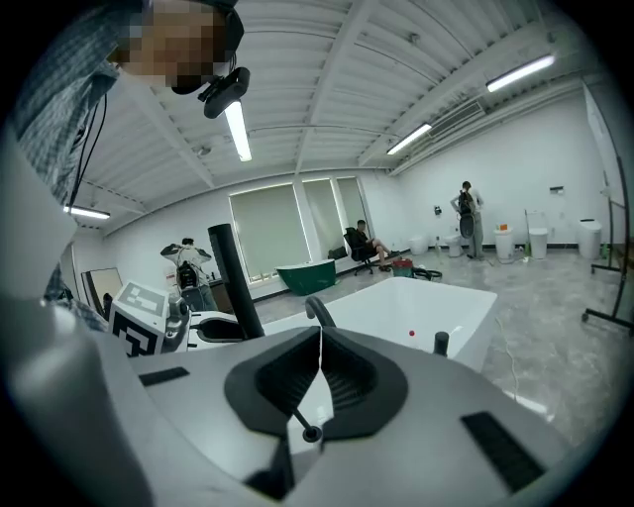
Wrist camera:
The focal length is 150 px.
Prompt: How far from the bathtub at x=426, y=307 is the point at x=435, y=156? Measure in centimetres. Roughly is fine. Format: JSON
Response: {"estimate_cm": 409}

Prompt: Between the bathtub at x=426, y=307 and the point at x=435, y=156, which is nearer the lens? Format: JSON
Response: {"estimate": "bathtub at x=426, y=307"}

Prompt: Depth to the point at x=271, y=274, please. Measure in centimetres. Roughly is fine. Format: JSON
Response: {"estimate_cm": 346}

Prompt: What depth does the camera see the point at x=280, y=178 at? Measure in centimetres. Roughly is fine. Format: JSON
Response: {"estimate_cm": 339}

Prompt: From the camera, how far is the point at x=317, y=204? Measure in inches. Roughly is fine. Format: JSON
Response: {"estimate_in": 147}

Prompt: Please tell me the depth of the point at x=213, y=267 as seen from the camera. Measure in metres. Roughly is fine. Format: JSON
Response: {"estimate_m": 2.94}

